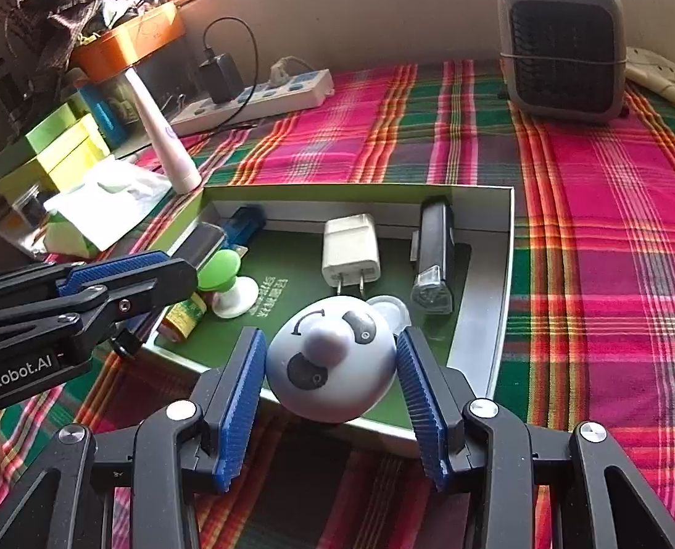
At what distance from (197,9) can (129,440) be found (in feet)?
2.503

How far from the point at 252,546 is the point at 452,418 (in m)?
0.132

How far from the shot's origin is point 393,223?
0.247 meters

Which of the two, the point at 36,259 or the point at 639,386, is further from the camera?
the point at 36,259

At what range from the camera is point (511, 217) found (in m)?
0.182

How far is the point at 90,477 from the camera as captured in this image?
58 mm

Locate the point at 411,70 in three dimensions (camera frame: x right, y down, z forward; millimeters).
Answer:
(102, -271, 452)

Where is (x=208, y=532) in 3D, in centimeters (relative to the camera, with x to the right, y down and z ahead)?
(-6.2, 12.9, 14.8)

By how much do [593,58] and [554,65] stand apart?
38mm

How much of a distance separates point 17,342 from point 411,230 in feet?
0.720

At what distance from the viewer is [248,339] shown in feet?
0.365

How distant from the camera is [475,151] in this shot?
0.291 m

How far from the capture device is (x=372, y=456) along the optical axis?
0.159 metres

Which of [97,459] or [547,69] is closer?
[97,459]

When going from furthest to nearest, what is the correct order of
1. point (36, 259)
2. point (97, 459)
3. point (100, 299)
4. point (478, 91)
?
point (36, 259), point (478, 91), point (100, 299), point (97, 459)

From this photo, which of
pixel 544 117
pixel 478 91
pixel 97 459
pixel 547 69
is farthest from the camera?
pixel 478 91

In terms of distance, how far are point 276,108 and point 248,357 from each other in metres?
0.429

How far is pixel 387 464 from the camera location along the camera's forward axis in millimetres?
155

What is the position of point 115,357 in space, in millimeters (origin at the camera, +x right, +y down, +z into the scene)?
(-164, 65, 245)

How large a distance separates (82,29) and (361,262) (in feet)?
2.283

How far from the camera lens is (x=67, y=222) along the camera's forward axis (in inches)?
12.75

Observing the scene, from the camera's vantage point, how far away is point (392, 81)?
44.3 centimetres

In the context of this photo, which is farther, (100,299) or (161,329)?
(161,329)
